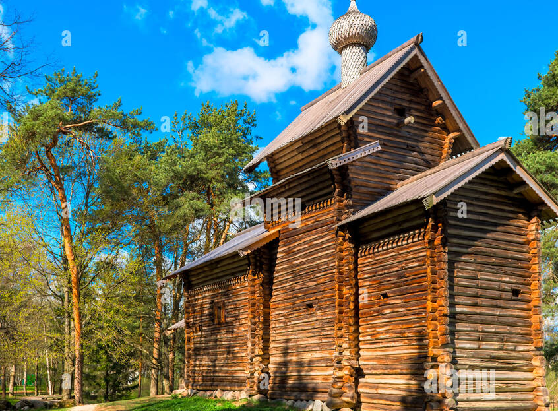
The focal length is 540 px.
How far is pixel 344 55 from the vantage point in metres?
24.7

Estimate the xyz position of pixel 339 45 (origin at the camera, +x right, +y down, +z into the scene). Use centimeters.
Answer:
(273, -724, 2492)

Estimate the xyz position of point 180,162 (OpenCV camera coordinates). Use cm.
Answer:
(-711, -306, 3862)

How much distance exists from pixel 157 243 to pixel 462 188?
85.6 ft

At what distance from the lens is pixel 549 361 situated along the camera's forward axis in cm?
2884

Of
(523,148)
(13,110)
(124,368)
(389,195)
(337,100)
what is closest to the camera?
(13,110)

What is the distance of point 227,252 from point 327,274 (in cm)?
575

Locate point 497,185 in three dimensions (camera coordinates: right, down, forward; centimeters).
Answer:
(664, -60, 1652)

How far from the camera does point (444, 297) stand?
47.7ft

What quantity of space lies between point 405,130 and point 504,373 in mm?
9187

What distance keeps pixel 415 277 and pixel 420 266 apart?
37 cm

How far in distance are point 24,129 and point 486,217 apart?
78.7 ft

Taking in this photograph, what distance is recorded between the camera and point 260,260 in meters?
22.0

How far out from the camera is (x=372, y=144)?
1838 cm

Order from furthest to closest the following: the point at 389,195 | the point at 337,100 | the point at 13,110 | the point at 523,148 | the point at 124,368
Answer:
the point at 124,368
the point at 523,148
the point at 337,100
the point at 389,195
the point at 13,110

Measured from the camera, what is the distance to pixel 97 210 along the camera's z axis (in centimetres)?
3405

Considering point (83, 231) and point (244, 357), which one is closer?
point (244, 357)

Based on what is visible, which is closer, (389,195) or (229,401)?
(389,195)

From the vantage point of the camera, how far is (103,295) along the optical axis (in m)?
32.6

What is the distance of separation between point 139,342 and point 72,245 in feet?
33.8

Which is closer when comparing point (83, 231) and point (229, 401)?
point (229, 401)

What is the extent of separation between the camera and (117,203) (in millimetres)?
34883

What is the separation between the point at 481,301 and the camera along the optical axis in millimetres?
15373
